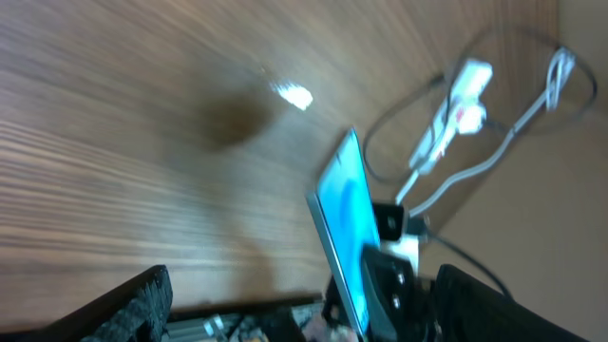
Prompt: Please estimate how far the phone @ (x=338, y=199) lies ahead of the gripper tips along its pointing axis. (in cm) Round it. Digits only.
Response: 9

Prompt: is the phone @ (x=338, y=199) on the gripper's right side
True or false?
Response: true

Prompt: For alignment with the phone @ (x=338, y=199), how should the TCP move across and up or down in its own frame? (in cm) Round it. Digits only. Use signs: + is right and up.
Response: [2, -2]

